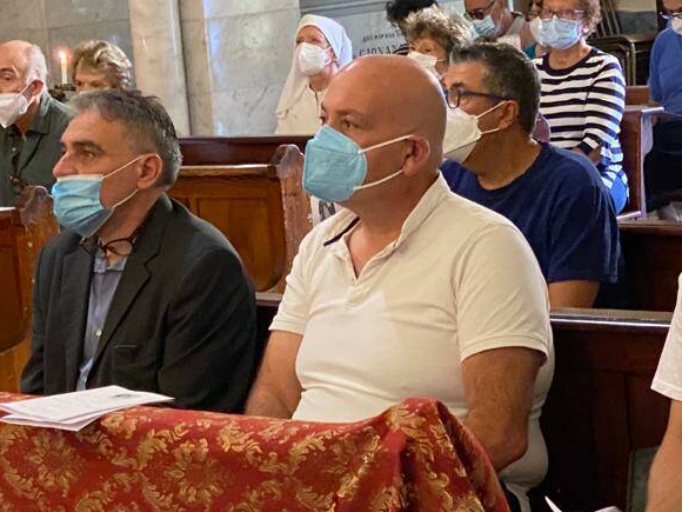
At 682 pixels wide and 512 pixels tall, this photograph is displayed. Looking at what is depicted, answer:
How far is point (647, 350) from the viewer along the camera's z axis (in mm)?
3123

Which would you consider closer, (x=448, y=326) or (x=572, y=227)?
(x=448, y=326)

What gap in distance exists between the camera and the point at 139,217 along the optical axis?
3.59m

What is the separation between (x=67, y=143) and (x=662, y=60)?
16.3ft

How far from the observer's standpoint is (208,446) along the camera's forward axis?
231cm

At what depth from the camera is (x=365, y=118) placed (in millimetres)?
3230

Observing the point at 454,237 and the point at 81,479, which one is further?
the point at 454,237

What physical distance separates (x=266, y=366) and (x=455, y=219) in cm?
53

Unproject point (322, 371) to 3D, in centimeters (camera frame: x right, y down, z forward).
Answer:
(-3, 21, 319)

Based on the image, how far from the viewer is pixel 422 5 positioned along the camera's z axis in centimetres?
837

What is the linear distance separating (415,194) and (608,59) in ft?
9.95

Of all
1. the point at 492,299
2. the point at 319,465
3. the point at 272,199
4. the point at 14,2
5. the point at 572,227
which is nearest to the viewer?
the point at 319,465

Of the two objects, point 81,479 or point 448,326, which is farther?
point 448,326

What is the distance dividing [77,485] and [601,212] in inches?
66.2

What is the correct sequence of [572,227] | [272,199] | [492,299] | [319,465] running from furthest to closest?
[272,199] > [572,227] > [492,299] > [319,465]

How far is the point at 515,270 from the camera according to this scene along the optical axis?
2.98 metres

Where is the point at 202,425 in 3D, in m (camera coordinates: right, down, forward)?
(-0.19, 0.23, 2.34)

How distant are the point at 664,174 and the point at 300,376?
184 inches

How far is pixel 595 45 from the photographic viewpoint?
36.0 ft

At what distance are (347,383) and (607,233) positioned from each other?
89cm

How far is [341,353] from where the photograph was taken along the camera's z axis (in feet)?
10.3

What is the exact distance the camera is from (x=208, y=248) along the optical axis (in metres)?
3.47

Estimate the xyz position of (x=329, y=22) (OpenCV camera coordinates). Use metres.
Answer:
(-0.05, -0.98, 7.43)
